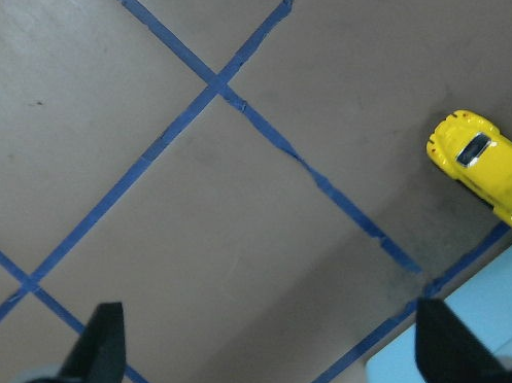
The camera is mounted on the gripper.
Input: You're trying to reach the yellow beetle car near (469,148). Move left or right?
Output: right
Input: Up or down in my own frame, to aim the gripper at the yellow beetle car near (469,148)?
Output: up
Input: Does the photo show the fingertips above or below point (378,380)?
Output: above
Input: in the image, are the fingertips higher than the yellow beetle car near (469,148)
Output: no
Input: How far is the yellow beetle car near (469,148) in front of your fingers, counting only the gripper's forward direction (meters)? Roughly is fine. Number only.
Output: 0.18
